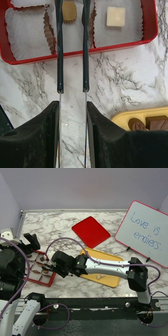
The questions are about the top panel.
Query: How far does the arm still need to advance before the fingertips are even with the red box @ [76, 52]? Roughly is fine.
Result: Roughly 7 centimeters ahead of the tips.
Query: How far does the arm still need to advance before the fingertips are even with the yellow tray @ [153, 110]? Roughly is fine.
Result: Roughly 5 centimeters ahead of the tips.
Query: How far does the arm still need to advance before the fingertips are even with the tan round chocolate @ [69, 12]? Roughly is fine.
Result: Roughly 14 centimeters ahead of the tips.
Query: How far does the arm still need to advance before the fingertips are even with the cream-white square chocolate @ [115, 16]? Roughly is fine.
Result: Roughly 14 centimeters ahead of the tips.
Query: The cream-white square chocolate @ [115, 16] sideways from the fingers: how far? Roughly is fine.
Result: Best guess: 6 centimeters right.
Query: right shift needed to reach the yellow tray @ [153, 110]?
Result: yes
